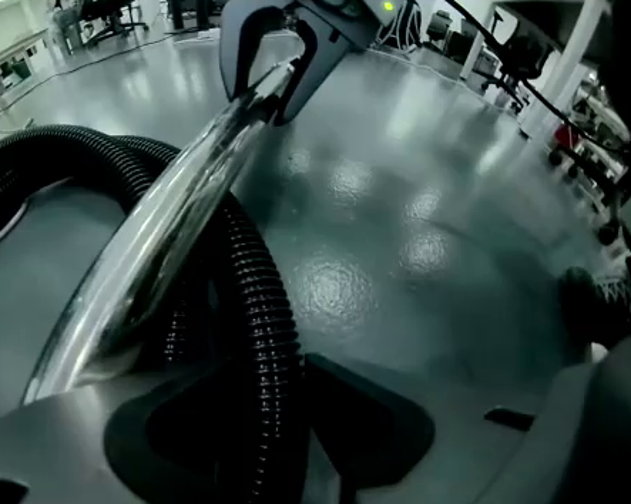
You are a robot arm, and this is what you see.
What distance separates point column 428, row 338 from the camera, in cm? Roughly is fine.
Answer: 16 centimeters
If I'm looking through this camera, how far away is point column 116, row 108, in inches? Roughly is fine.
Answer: 9 inches
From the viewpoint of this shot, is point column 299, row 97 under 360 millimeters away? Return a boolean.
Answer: True
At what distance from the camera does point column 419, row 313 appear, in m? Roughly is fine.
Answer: 0.17 meters
